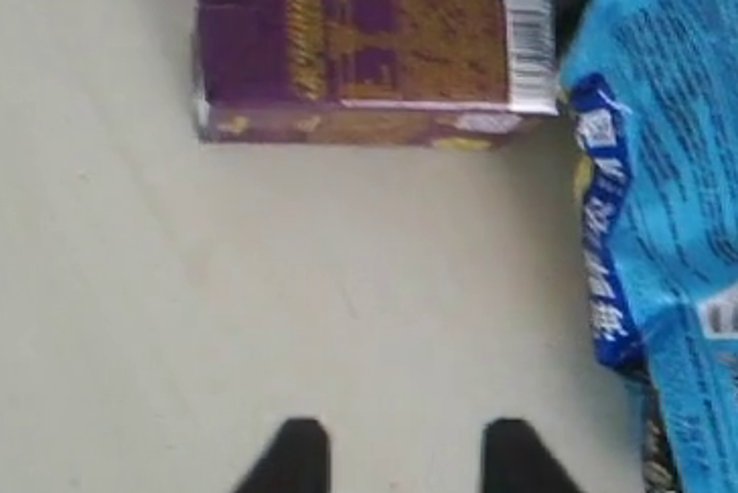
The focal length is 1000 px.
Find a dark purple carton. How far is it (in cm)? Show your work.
Pixel: (333, 59)
Edges: (195, 53), (554, 64)
Apparent size = √((554 - 195)² + (64 - 53)²) = 359 px
True size ≈ 8.6 cm
Depth = focal length · true size / apparent size = 1000 · 8.6 / 359 = 24.0 cm
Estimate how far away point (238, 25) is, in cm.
22.8
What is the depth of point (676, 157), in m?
0.251
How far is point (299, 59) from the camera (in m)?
0.231
